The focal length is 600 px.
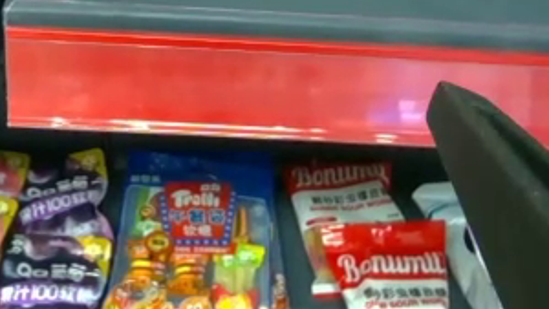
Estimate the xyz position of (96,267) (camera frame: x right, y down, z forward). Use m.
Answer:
(-0.154, 0.099, 0.505)

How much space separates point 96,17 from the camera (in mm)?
198

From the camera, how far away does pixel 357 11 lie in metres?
0.22

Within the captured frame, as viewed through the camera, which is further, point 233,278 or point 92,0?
point 233,278

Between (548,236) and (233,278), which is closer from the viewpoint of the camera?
(548,236)

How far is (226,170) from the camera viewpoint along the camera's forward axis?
0.58m

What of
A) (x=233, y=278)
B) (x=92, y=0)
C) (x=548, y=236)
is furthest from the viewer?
(x=233, y=278)

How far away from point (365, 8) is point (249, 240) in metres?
0.34

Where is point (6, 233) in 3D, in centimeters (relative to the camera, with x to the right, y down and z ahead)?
(-24.1, 7.3, 51.3)

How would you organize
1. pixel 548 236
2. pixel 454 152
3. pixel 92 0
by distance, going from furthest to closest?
pixel 92 0 > pixel 454 152 > pixel 548 236

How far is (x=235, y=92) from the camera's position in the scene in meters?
0.21

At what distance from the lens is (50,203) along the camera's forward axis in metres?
0.54

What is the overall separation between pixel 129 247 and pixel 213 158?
0.419 feet

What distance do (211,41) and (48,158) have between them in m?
0.43

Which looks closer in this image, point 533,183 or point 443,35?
point 533,183

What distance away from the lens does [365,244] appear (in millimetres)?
558

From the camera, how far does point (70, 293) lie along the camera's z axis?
485 millimetres

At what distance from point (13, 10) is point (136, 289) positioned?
0.33m

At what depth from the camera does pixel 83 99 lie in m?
0.20

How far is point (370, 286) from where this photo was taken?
0.54m

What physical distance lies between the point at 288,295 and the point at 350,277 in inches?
2.16

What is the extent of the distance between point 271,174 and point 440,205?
0.520 feet

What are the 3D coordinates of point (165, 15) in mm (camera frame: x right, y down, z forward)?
(-37, -47, 201)
